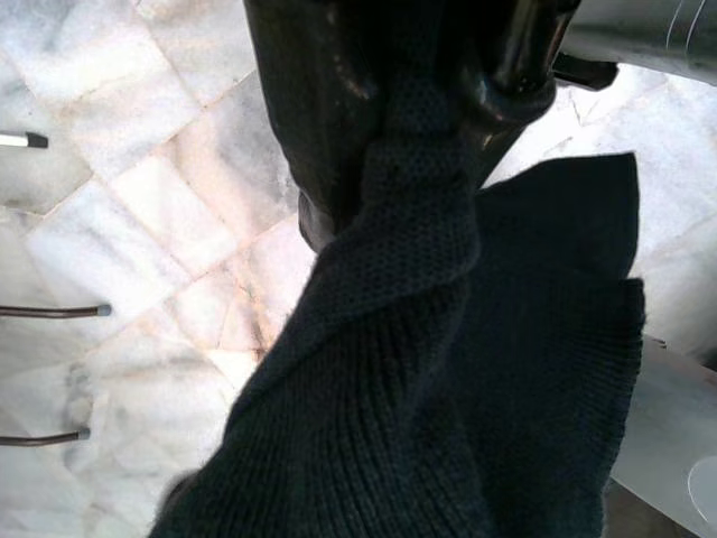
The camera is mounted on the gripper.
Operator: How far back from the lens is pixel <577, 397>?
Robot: That's 11.2 cm.
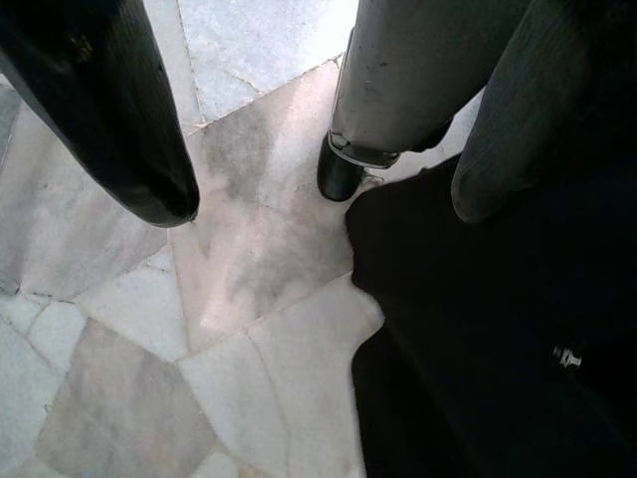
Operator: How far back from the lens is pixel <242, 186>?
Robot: That's 61.1 cm.
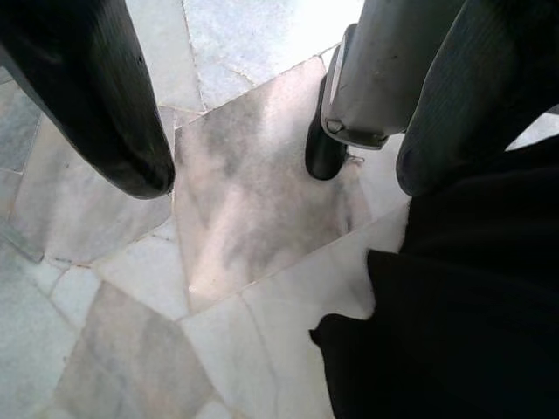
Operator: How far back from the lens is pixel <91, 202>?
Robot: That's 61.5 cm.
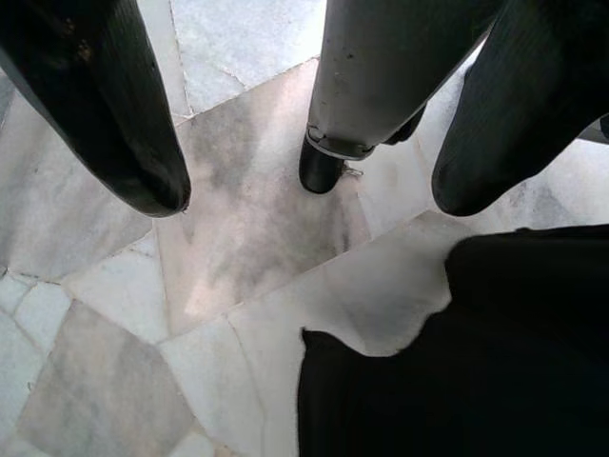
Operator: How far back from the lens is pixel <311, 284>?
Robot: That's 61.7 cm.
